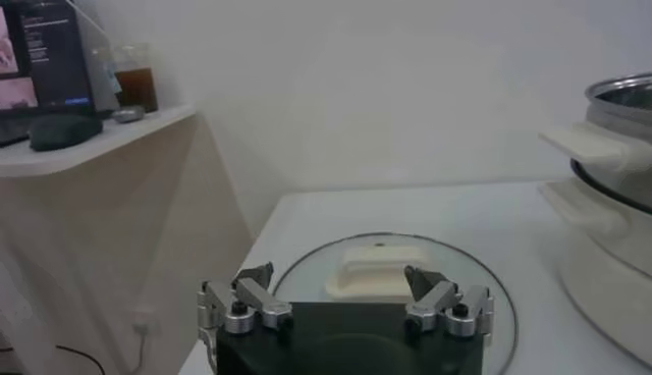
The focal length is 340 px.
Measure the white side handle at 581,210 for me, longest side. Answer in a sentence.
End to end, the white side handle at 581,210 spans about 84 millimeters.
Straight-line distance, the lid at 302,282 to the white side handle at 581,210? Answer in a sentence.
The segment joining the lid at 302,282 and the white side handle at 581,210 has a length of 325 millimeters.
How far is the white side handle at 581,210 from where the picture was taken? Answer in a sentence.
The distance from the camera to the white side handle at 581,210 is 300 millimeters.
